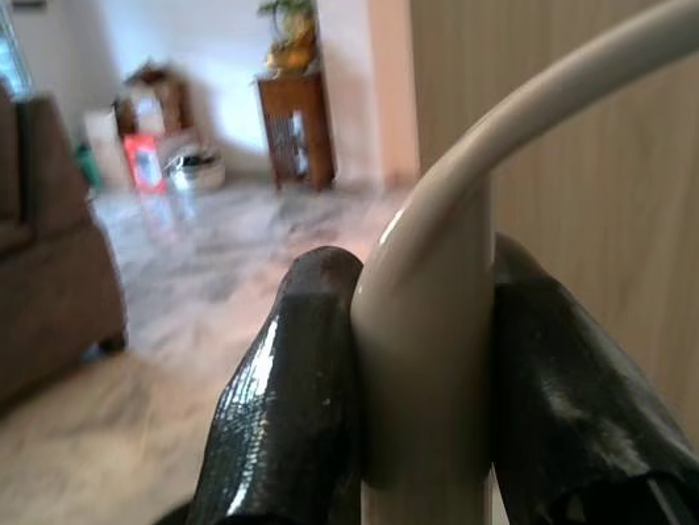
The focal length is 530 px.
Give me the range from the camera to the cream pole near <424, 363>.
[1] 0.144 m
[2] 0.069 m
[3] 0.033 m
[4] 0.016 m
[2] 0.069 m
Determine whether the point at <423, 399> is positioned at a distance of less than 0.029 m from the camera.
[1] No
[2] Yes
[1] No
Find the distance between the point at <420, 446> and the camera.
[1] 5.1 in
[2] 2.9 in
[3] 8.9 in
[2] 2.9 in
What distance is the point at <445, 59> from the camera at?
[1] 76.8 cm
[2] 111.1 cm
[1] 76.8 cm
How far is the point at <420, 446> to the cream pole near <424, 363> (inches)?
0.5 in.
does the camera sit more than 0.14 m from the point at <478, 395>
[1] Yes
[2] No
[2] No
